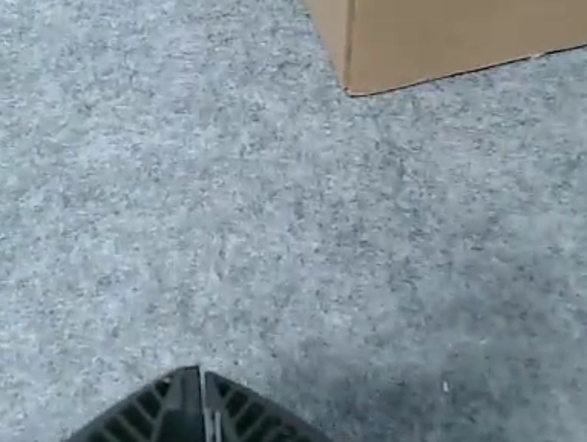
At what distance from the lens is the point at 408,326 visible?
0.195 metres

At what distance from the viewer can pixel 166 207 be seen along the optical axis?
0.218m

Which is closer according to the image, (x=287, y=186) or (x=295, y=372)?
(x=295, y=372)

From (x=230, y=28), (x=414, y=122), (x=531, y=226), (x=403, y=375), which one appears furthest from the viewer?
(x=230, y=28)

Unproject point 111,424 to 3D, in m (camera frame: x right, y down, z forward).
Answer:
(-0.029, 0.033, 0.108)

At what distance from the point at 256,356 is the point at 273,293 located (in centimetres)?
2.0

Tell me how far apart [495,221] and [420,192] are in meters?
0.024

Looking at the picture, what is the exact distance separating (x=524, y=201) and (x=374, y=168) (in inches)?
1.83

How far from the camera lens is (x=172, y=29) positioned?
0.262m

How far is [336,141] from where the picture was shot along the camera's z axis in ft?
0.760

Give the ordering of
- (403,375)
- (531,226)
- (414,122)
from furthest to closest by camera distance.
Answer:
(414,122)
(531,226)
(403,375)

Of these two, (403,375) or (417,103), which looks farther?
(417,103)

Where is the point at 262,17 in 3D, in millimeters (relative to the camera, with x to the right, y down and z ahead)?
(-12, -76, 265)

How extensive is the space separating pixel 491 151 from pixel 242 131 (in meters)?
0.081

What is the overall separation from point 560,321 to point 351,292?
57mm

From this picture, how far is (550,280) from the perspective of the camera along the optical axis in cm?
20.3

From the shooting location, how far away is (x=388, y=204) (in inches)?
8.56

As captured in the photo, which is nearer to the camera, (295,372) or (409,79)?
(295,372)

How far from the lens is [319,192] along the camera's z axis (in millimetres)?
220

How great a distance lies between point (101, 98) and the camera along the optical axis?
0.244m

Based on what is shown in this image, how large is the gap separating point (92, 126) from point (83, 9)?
0.194ft

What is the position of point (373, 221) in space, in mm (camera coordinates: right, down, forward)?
(24, 0, 214)

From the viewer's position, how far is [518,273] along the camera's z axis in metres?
0.204
